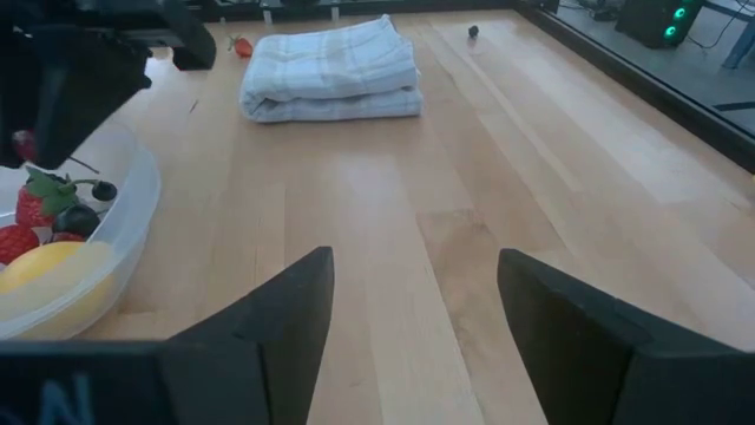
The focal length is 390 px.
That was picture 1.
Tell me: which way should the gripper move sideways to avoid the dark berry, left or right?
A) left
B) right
B)

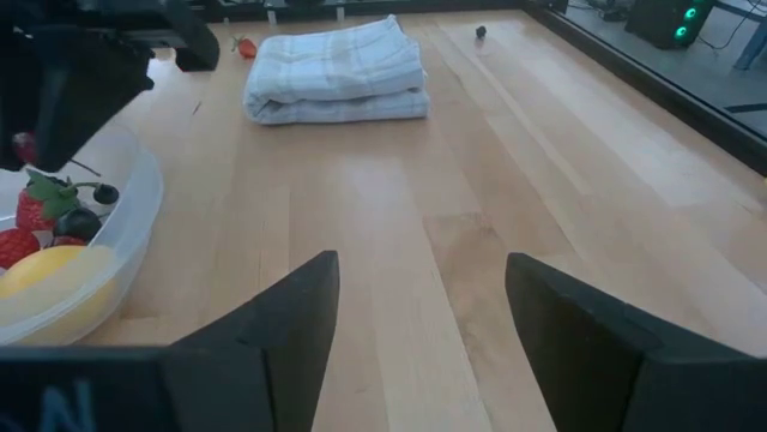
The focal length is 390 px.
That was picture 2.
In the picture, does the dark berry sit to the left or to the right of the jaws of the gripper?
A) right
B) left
B)

